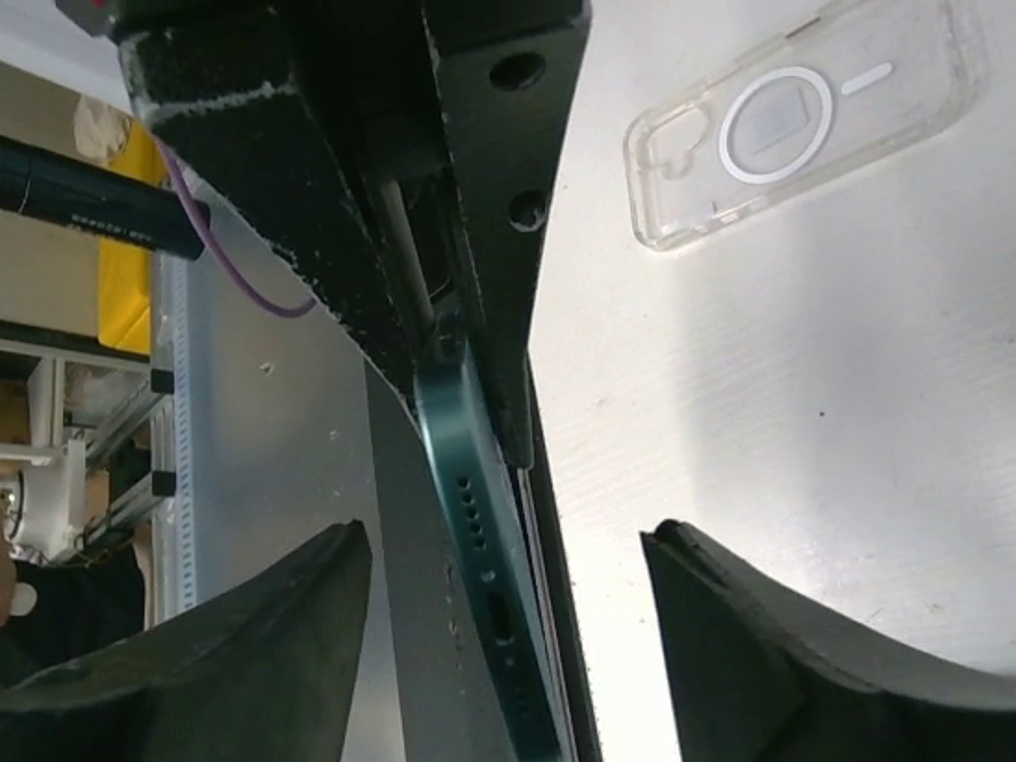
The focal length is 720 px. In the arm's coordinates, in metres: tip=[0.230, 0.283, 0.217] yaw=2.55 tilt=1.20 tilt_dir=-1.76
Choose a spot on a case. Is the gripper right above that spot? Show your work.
Case: pixel (872, 75)
Where the gripper would land: (861, 547)
Error right in the image ≈ 0.018 m
Error up in the image ≈ 0.200 m
Image right, in the arm's axes = (cos(yaw), sin(yaw)) = (cos(2.55), sin(2.55)) = (-0.830, 0.558)
Image up, in the arm's axes = (-sin(yaw), cos(yaw)) = (-0.558, -0.830)
Move = error right × image right + error up × image up = 0.018 × (-0.830, 0.558) + 0.200 × (-0.558, -0.830) = (-0.127, -0.156) m
Target = tip + move = (0.230, 0.283) + (-0.127, -0.156) = (0.103, 0.127) m
Length of the move = √((-0.127)² + (-0.156)²) = 0.201 m
Lined up (within 0.02 m)? 0.201 ≥ 0.02, so no
